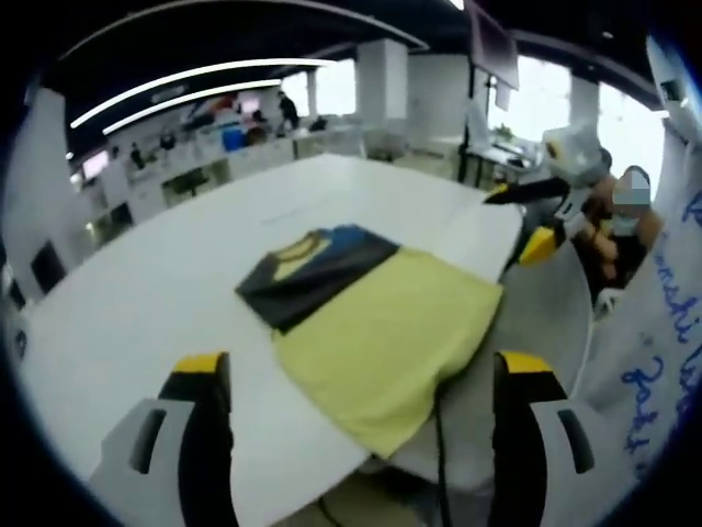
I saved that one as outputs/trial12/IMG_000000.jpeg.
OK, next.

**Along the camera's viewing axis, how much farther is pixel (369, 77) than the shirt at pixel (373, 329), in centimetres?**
~323.8 centimetres

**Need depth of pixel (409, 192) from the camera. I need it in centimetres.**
~80.8 centimetres

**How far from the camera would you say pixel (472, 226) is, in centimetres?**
~60.6 centimetres

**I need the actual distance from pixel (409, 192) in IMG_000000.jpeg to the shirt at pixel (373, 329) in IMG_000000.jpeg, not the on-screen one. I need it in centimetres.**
~60.0 centimetres

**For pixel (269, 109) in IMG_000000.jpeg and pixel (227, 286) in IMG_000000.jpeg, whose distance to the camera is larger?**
Pixel (269, 109) in IMG_000000.jpeg

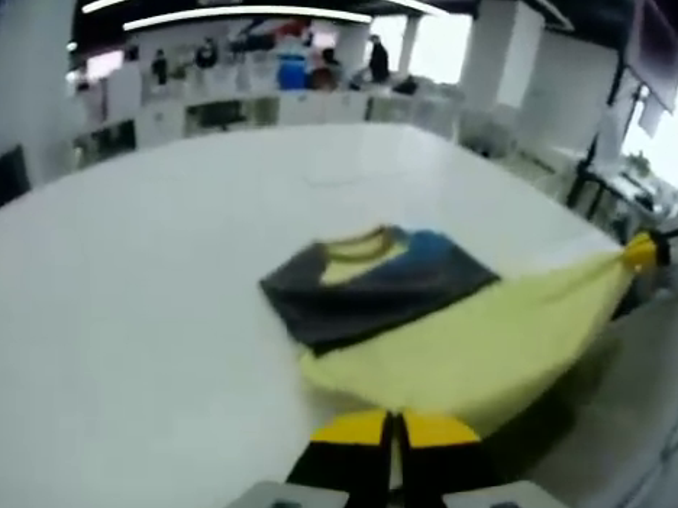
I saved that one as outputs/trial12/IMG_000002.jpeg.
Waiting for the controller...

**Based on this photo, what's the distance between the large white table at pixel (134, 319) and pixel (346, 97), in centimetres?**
~253.3 centimetres

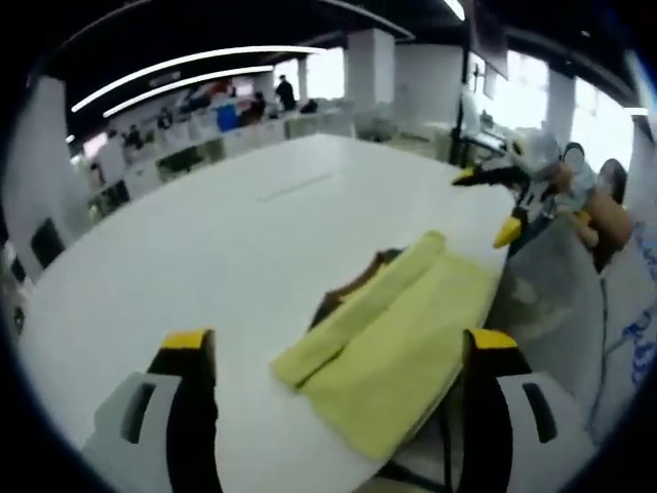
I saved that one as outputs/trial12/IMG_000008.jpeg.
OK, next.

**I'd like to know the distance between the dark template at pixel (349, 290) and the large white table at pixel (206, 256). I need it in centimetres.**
~29.2 centimetres

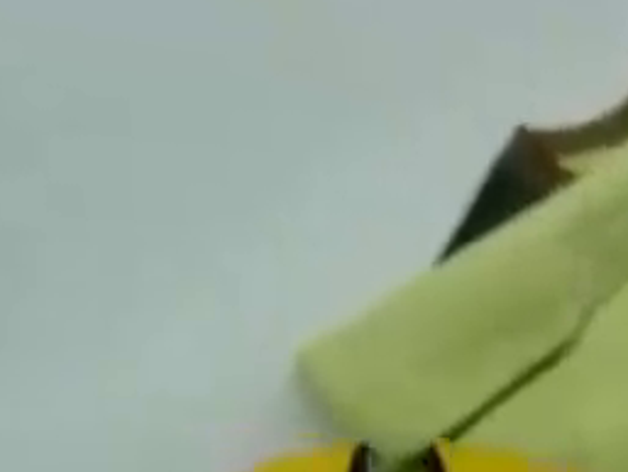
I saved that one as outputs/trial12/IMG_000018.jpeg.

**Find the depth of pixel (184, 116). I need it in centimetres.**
~19.4 centimetres

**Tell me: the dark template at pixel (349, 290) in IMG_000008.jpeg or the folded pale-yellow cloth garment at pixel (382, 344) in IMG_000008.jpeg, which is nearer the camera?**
The folded pale-yellow cloth garment

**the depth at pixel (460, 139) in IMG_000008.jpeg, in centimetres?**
~84.2 centimetres

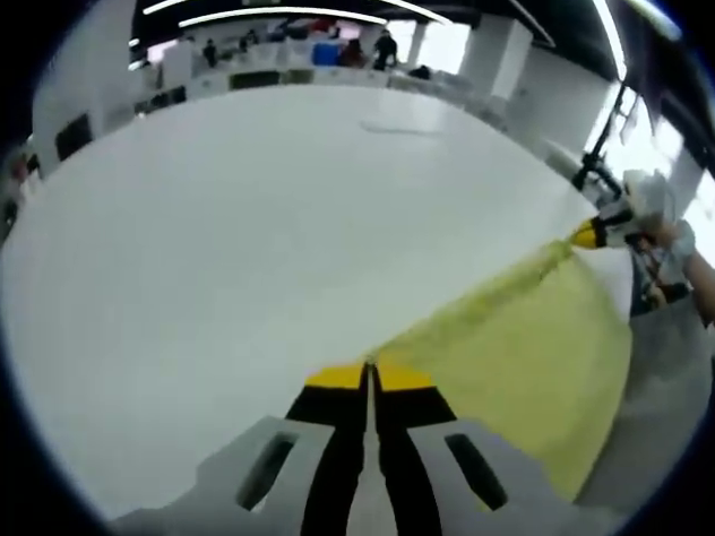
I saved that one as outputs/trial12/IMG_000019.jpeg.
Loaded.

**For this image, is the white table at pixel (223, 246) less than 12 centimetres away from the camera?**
No

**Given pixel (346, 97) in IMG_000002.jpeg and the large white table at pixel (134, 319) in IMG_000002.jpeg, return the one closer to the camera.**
The large white table at pixel (134, 319) in IMG_000002.jpeg

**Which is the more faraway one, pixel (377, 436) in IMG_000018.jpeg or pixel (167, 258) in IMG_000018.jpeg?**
Pixel (167, 258) in IMG_000018.jpeg

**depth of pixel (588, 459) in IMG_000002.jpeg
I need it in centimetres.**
~19.1 centimetres

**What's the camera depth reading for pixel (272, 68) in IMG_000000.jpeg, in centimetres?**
~416.8 centimetres

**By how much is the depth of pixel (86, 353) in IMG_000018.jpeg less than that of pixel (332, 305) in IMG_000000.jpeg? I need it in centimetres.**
24.0 centimetres

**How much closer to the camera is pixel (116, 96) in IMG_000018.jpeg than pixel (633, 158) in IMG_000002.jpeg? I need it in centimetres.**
193.4 centimetres

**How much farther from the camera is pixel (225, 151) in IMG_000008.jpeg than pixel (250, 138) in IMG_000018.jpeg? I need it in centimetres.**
178.4 centimetres

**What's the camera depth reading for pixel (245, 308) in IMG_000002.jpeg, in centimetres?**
~37.2 centimetres

